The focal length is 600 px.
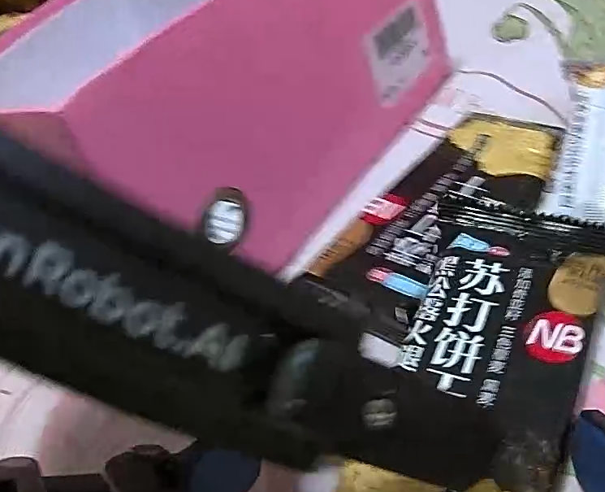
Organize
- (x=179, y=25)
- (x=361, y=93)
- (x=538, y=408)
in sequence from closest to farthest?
1. (x=538, y=408)
2. (x=179, y=25)
3. (x=361, y=93)

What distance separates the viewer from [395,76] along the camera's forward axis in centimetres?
29.2

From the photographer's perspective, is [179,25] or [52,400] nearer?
[179,25]

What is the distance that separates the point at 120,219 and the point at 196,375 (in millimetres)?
19

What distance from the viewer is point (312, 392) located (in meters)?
0.074

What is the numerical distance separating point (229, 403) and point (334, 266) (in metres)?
0.161

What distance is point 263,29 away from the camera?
22.3 cm

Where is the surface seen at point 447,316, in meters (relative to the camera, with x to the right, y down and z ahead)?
(0.043, 0.021, 0.179)

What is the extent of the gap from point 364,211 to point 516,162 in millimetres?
65

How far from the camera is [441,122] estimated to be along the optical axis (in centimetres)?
29.7

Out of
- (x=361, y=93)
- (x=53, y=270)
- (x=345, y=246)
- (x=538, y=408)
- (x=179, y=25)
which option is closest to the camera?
(x=53, y=270)

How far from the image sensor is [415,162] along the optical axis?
0.850ft

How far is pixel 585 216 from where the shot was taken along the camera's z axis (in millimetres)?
192

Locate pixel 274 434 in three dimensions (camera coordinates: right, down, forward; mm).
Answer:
(-4, 23, 72)

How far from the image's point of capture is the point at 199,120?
212mm

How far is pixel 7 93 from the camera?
1.360ft

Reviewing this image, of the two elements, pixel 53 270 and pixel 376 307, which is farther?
pixel 376 307

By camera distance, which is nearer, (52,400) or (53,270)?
(53,270)

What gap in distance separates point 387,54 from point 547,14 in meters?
0.144

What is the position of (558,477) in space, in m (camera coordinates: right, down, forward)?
(0.063, 0.059, 0.136)

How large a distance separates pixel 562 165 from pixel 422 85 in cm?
12.0

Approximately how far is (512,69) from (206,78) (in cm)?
18.2

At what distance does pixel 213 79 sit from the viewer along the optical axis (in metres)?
0.212
